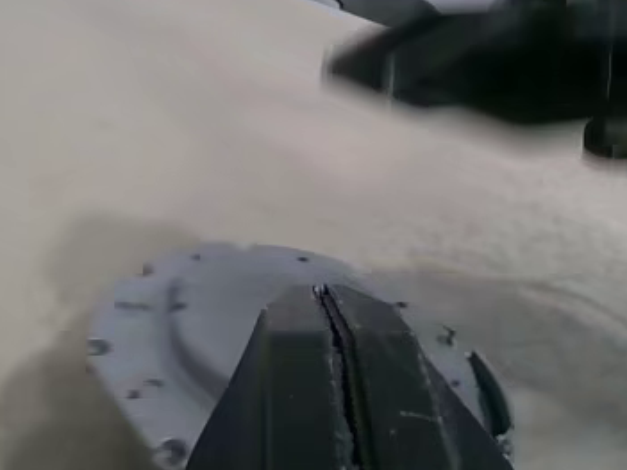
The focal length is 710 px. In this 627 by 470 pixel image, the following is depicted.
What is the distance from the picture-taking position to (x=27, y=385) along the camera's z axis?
0.185 m

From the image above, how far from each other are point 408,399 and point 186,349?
87 millimetres

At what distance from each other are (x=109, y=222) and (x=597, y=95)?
0.583 feet

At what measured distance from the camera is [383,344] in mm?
76

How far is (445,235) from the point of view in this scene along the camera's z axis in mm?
327

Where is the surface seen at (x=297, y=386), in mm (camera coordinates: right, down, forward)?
(-2, 15, 69)

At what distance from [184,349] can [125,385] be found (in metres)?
0.014

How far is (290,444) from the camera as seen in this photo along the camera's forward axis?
0.206ft

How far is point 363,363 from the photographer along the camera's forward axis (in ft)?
0.238

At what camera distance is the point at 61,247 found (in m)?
0.244

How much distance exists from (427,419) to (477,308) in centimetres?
21.8

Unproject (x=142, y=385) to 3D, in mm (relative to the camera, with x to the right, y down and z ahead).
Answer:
(-35, 31, 141)

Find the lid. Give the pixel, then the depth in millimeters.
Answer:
(206, 317), 156 millimeters

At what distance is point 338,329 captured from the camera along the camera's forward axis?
0.079 m

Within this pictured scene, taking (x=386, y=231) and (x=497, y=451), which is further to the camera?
(x=386, y=231)

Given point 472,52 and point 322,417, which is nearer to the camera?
point 322,417

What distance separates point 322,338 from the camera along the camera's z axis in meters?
0.076

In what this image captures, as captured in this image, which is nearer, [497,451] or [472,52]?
[497,451]
